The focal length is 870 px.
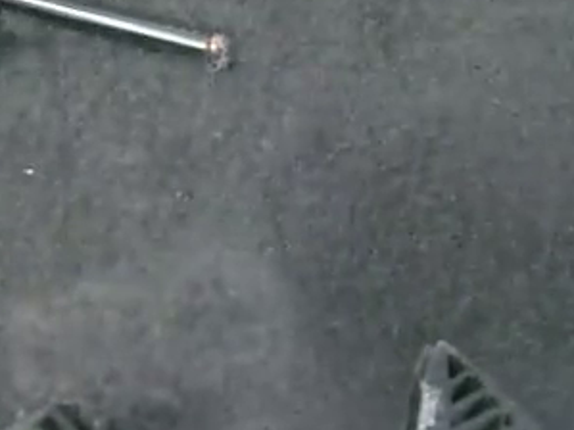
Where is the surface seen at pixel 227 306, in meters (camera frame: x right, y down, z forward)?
(-0.011, 0.017, 0.159)

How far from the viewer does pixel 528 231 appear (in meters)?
0.157

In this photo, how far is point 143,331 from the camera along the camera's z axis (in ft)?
0.524

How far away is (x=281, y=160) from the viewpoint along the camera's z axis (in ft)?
0.530

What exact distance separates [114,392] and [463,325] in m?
0.065

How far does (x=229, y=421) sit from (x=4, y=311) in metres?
0.047

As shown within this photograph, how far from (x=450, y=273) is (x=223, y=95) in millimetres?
53

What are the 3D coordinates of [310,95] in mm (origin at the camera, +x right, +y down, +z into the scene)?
(4, -22, 163)

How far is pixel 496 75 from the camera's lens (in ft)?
0.528

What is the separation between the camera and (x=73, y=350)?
0.525 feet

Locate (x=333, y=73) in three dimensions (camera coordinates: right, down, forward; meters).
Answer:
(0.008, -0.026, 0.163)

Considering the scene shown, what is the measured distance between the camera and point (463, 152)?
160 millimetres

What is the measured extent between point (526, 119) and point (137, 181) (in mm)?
71

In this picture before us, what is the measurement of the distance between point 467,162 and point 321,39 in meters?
0.035

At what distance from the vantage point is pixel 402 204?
15.9cm

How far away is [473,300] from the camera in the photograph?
0.157 metres

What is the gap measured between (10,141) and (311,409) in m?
0.076

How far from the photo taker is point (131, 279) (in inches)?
6.33
